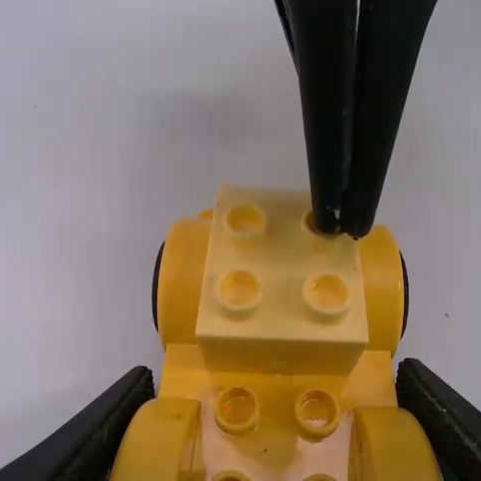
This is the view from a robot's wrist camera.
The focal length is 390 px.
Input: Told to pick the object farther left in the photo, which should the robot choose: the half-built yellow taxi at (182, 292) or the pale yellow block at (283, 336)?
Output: the half-built yellow taxi
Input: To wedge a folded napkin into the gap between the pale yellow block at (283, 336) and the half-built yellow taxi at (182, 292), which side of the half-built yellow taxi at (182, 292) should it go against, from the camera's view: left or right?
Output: right
